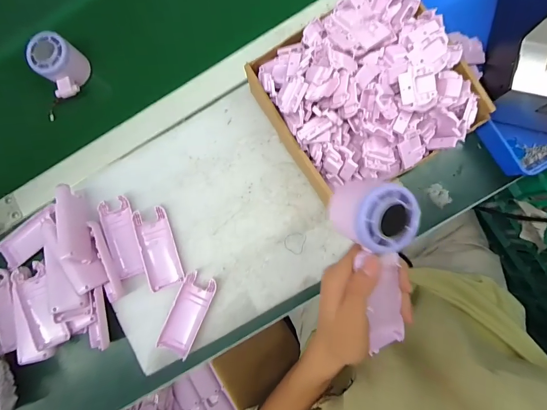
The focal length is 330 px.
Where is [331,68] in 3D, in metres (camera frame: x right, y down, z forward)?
(0.056, -0.133, 0.320)

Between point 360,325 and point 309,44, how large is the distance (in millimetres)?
295

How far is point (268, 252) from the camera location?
424 millimetres

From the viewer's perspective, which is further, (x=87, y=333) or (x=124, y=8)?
(x=124, y=8)

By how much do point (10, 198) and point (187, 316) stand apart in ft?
0.991

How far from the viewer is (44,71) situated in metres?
0.432

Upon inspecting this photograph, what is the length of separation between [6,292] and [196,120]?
13.37 inches

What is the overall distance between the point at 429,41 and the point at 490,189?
0.674 feet

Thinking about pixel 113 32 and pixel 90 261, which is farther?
pixel 113 32

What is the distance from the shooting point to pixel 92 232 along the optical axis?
409 mm

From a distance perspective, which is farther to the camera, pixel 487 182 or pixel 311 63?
pixel 487 182

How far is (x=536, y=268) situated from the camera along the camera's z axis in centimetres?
57.2

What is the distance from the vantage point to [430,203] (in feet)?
1.371

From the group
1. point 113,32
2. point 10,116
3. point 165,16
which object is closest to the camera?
point 113,32

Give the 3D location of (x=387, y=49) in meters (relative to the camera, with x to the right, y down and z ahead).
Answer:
(0.121, -0.166, 0.348)

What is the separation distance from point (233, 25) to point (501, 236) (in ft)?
2.254

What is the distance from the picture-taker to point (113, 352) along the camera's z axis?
1.485 feet

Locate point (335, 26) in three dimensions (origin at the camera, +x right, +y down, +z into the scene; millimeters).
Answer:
(68, -195, 358)

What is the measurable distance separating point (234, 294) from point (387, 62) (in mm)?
325

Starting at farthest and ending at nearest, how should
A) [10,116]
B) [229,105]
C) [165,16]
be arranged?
[10,116] → [165,16] → [229,105]

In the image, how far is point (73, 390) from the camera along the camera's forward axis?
0.440m

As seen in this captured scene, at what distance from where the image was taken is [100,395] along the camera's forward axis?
44.3cm

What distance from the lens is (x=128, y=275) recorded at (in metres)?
0.423
